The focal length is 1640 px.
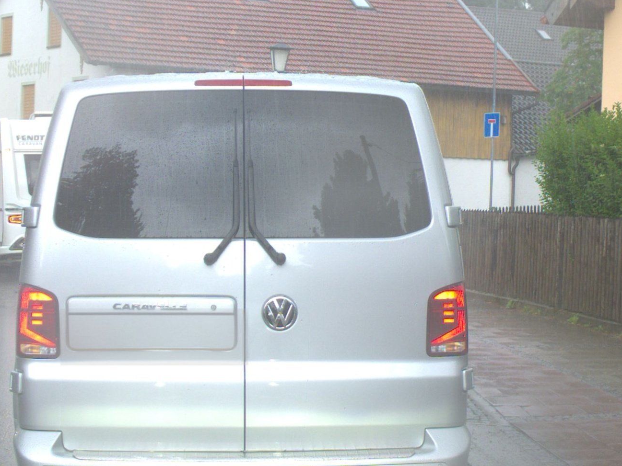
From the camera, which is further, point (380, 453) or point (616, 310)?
point (616, 310)

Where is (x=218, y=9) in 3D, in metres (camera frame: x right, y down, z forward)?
(-2.81, -6.79, 50.10)

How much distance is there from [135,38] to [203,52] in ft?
6.45

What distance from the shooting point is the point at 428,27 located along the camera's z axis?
53.3 meters

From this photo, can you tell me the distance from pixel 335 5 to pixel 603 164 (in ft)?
120

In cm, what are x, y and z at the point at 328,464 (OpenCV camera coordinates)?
(7, 87, 625)

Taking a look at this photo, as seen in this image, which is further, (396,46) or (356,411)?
(396,46)

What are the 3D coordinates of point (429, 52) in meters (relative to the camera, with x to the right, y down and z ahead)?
(3.72, -5.61, 51.51)

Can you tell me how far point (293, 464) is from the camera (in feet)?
20.4

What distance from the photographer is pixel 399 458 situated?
247 inches

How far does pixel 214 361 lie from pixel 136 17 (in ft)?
139

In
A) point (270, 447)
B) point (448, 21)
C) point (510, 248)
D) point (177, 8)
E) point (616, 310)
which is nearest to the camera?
point (270, 447)

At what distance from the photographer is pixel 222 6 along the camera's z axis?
50.4m

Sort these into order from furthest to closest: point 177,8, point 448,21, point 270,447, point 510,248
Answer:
point 448,21, point 177,8, point 510,248, point 270,447

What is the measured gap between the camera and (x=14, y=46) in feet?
176

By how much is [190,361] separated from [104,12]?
42489 millimetres

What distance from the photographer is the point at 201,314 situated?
20.3 ft

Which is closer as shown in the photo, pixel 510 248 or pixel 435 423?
pixel 435 423

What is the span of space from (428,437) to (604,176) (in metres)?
11.0

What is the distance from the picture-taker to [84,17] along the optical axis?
155 feet

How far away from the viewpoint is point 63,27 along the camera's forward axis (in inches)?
1974

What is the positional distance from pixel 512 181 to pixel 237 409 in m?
46.4

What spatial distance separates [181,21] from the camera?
4870 cm
